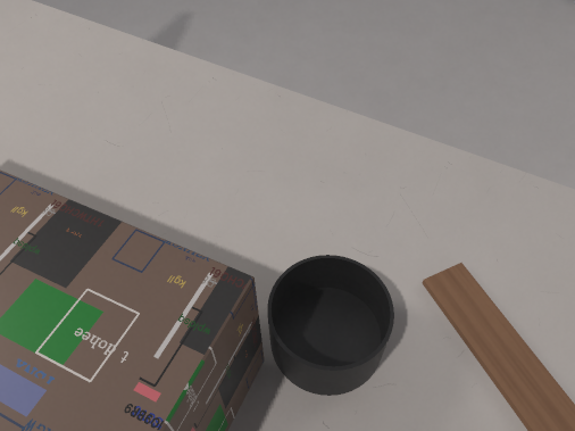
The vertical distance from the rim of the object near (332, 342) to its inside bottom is 3.0 cm.
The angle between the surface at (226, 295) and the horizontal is 0 deg.
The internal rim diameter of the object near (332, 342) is 5.5 cm.
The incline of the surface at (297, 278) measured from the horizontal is 90 deg.
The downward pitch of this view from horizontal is 53 deg.
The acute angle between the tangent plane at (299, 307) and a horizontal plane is 0 deg.
